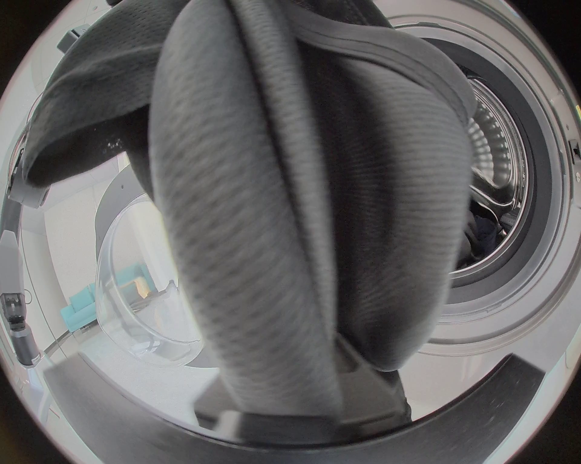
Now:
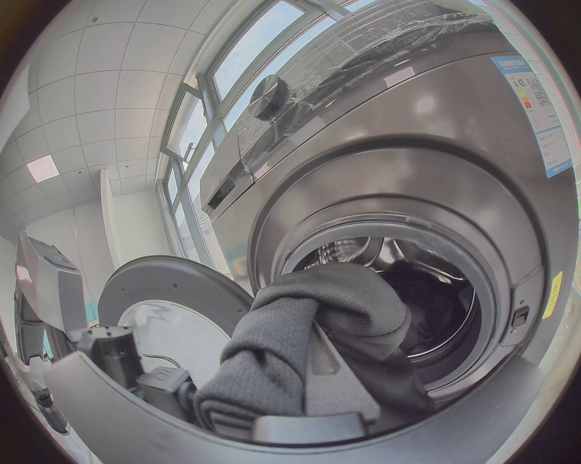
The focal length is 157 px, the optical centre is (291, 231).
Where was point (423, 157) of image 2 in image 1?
out of view
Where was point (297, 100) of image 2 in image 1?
out of view
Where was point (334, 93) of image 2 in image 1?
out of view
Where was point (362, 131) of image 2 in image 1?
out of view
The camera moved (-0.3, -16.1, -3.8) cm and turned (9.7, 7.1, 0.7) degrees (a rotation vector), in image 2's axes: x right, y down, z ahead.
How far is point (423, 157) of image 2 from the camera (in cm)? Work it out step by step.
In image 1: out of view, so can't triangulate
Depth ≈ 9.4 cm
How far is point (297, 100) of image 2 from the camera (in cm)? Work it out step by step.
In image 1: out of view, so can't triangulate
Depth ≈ 13.2 cm
